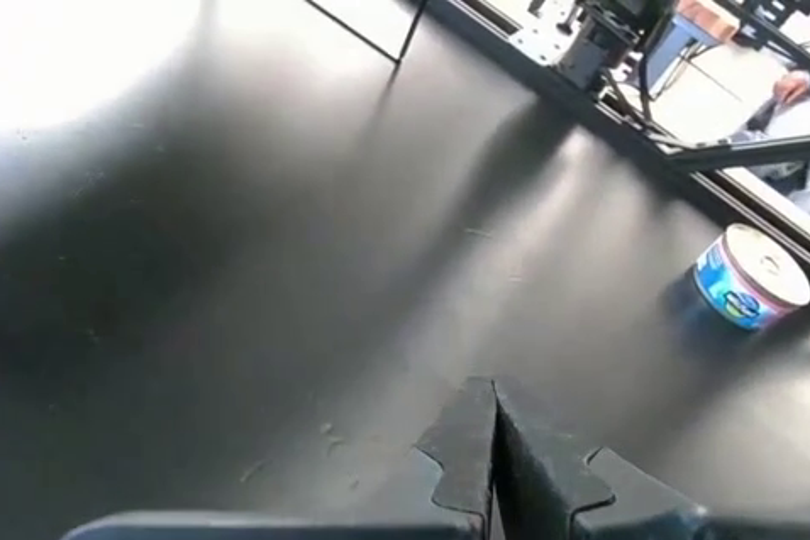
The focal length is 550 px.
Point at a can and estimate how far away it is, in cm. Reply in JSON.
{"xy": [753, 285], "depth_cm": 42.7}
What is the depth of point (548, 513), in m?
0.067
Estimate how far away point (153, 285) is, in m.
0.256
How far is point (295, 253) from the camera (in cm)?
30.3
